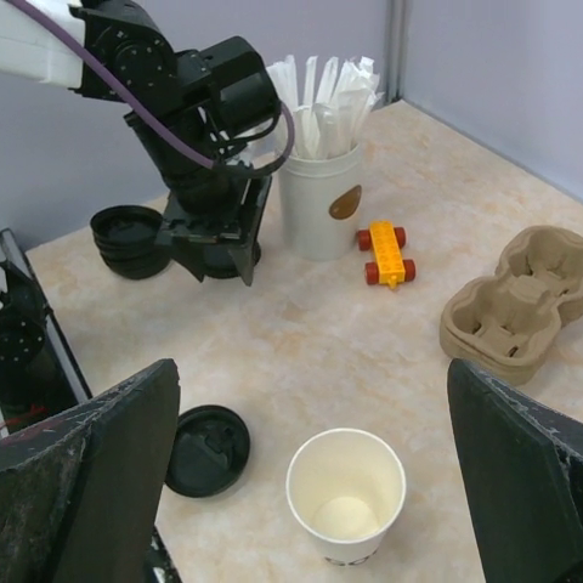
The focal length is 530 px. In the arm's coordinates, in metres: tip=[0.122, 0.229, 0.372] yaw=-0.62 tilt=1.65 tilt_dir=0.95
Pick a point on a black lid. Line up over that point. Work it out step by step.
Black lid: at (214, 440)
Spot straight below the gripper: below the picture
Gap right in the picture ≈ -0.112 m
Gap up in the picture ≈ 0.173 m
Picture right, in the arm's axes = (cos(yaw), sin(yaw)) = (cos(-0.62), sin(-0.62)) = (0.814, -0.581)
Picture up, in the arm's axes = (-sin(yaw), cos(yaw)) = (0.581, 0.814)
Move = gap right · picture right + gap up · picture up = -0.112 · (0.814, -0.581) + 0.173 · (0.581, 0.814) = (0.009, 0.206) m
Goal = tip + move = (0.122, 0.229) + (0.009, 0.206) = (0.131, 0.435) m
Length of the move = √(0.009² + 0.206²) = 0.206 m
Lined up before the move (within 0.02 m)? 0.206 ≥ 0.02, so no
